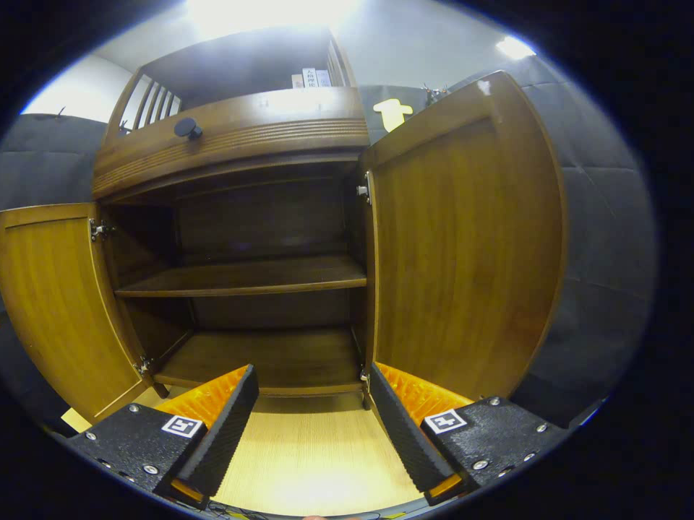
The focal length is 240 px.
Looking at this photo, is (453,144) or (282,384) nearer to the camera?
(453,144)

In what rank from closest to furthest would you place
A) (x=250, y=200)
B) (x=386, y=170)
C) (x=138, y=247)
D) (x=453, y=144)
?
(x=453, y=144)
(x=386, y=170)
(x=138, y=247)
(x=250, y=200)

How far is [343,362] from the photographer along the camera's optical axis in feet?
1.722

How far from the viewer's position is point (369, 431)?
1.227 feet

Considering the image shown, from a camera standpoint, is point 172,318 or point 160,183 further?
point 172,318

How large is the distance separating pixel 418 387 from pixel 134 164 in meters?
0.531

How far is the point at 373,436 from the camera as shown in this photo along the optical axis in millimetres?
357

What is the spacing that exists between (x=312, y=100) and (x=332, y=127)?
2.99 inches

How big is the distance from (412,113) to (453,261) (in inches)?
47.90

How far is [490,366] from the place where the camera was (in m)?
0.127

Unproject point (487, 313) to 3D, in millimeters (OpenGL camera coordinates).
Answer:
(102, -41, -139)

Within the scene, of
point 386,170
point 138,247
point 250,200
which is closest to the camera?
point 386,170

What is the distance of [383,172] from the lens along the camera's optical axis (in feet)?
0.929

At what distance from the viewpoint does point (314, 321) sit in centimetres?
71.8

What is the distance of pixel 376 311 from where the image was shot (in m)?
0.363

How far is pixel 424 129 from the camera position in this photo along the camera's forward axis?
172mm

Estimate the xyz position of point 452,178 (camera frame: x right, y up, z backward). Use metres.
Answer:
(0.086, 0.073, -0.160)

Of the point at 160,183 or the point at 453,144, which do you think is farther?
the point at 160,183

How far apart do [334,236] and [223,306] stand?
0.443m

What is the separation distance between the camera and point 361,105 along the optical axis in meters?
0.302

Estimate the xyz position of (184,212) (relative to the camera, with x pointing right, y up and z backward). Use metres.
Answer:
(-0.482, 0.169, -0.558)

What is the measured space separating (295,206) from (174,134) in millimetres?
385

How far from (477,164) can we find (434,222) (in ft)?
0.261
